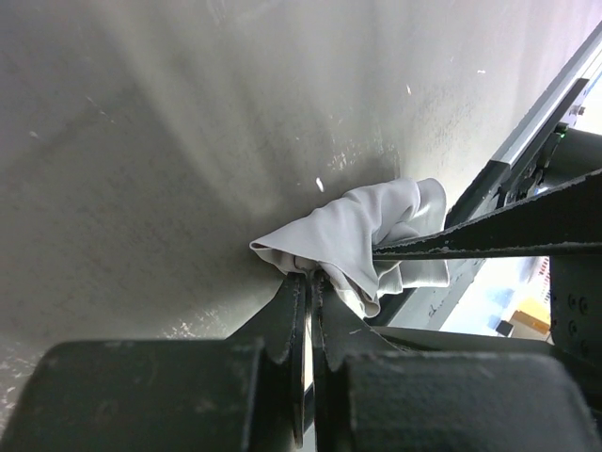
(1) Camera distance of the surface at (x=575, y=239)?
Solution: about 3.8 in
(2) Camera distance of the surface at (x=34, y=29)?
Solution: about 2.5 in
(3) Camera distance of the surface at (x=519, y=22)?
Solution: about 8.7 in
(4) Camera distance of the surface at (x=484, y=363)?
Solution: about 1.3 in
(5) Camera distance of the surface at (x=217, y=134)?
Solution: about 3.9 in
(6) Camera distance of the surface at (x=251, y=105)?
Solution: about 4.1 in
(7) How far is the surface at (x=251, y=105) from the surface at (x=519, y=22)?
Solution: about 8.1 in
(8) depth of the surface at (x=576, y=38)
Solution: about 12.9 in
